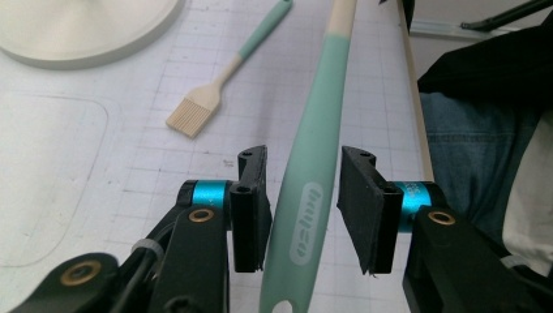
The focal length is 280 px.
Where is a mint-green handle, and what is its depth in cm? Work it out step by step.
Position in the image: (298, 231)
Opposite edges: (286, 171), (333, 180)
Apparent size = sqrt((333 - 286)**2 + (180 - 171)**2) = 48 px
Real size ~ 1.6 cm
Distance from the camera = focal length * real size / apparent size = 280 * 1.6 / 48 = 9.3 cm
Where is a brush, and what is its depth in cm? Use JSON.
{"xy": [189, 118], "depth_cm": 24.5}
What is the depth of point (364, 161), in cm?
9.5
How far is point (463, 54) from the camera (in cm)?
35.2
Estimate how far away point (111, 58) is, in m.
0.275
